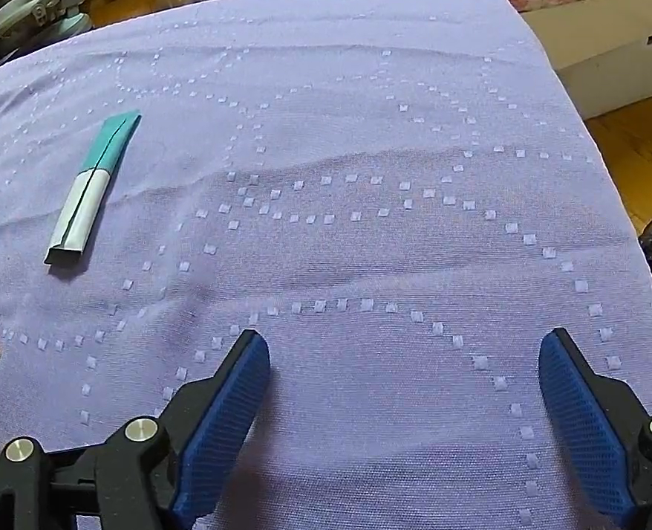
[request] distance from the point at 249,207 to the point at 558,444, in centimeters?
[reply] 12.7 cm
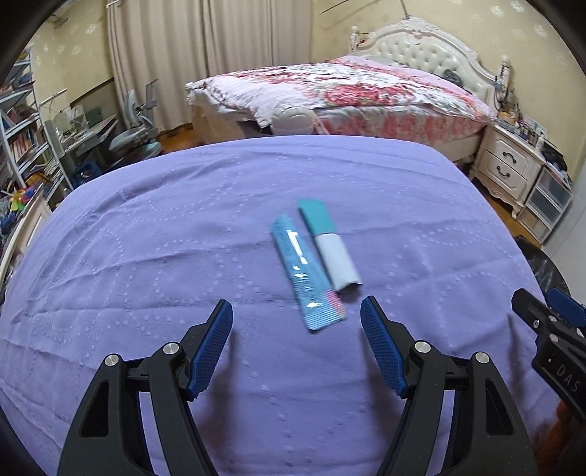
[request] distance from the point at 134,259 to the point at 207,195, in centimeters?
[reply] 10.0 cm
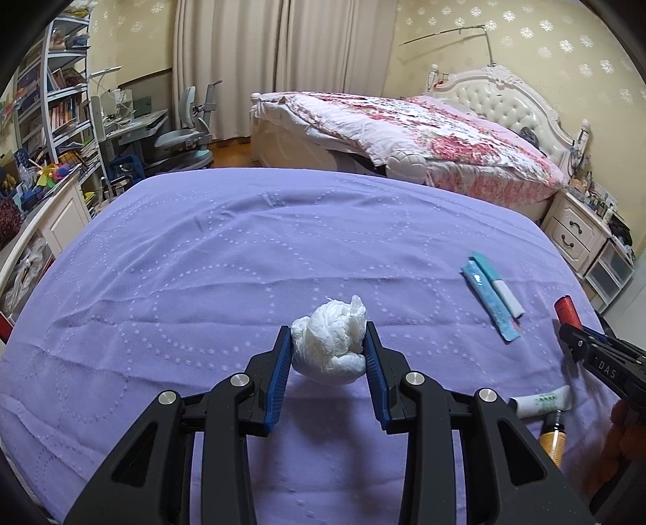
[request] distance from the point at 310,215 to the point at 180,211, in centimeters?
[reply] 16.4 cm
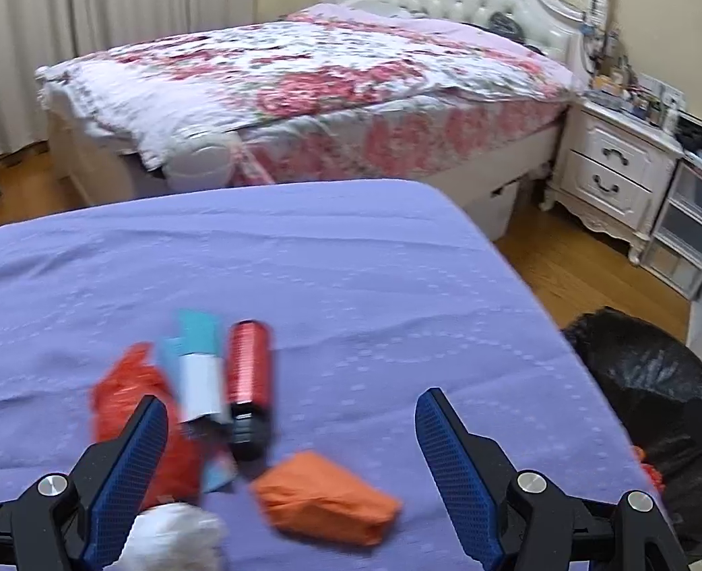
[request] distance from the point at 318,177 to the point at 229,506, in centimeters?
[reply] 61.4 cm
